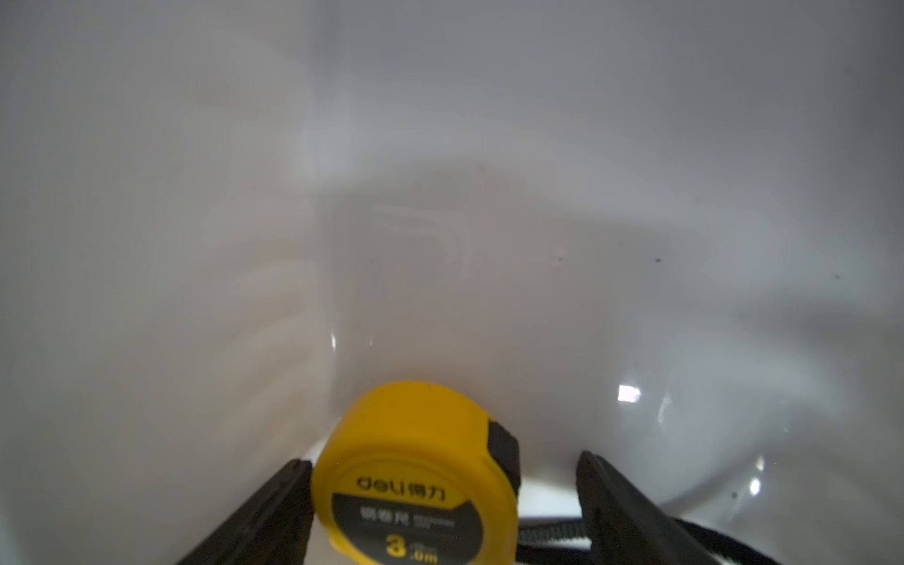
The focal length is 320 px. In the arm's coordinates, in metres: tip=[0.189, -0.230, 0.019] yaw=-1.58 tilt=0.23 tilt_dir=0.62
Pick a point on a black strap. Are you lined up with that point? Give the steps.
Black strap: pixel (548, 530)
Spot straight below the gripper: (447, 473)
Offset right in the image ≈ 0.032 m
Offset up in the image ≈ -0.023 m
Image right, in the arm's axes = (cos(yaw), sin(yaw)) = (cos(-1.58), sin(-1.58)) = (-0.009, -1.000)
Image up, in the arm's axes = (-sin(yaw), cos(yaw)) = (1.000, -0.009)
Move = offset right × image right + offset up × image up = 0.032 × (-0.009, -1.000) + (-0.023) × (1.000, -0.009) = (-0.023, -0.032) m
Goal = tip + move = (0.189, -0.230) + (-0.023, -0.032) = (0.166, -0.262) m
Length of the move = √((-0.023)² + (-0.032)²) = 0.039 m
Lined up (within 0.02 m)? 0.039 ≥ 0.02, so no
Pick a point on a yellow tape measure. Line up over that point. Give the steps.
Yellow tape measure: pixel (415, 449)
Spot straight below the gripper: (447, 473)
Offset right in the image ≈ -0.005 m
Offset up in the image ≈ 0.023 m
Image right, in the arm's axes = (cos(yaw), sin(yaw)) = (cos(-1.58), sin(-1.58)) = (-0.009, -1.000)
Image up, in the arm's axes = (-sin(yaw), cos(yaw)) = (1.000, -0.009)
Move = offset right × image right + offset up × image up = -0.005 × (-0.009, -1.000) + 0.023 × (1.000, -0.009) = (0.023, 0.005) m
Goal = tip + move = (0.189, -0.230) + (0.023, 0.005) = (0.212, -0.225) m
Length of the move = √(0.023² + 0.005²) = 0.024 m
Lined up already (within 0.02 m)? 0.024 ≥ 0.02, so no
